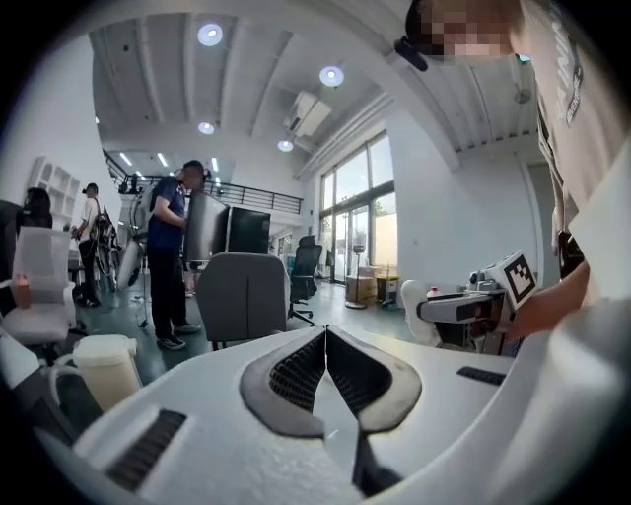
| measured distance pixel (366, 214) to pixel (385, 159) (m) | 1.55 |
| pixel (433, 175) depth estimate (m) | 2.06 |
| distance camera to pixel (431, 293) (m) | 1.49 |
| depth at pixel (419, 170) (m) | 2.27 |
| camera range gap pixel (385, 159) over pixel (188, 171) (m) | 2.31 |
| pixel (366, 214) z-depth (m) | 3.83 |
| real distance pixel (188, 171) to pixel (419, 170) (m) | 3.39 |
